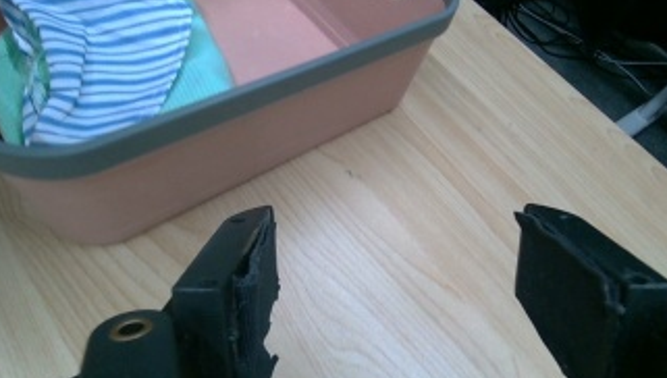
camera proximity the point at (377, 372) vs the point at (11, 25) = the point at (377, 372)
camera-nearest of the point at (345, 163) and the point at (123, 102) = the point at (123, 102)
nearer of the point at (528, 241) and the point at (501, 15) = the point at (528, 241)
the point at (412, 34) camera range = 25.4 cm
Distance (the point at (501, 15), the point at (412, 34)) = 163.6 cm
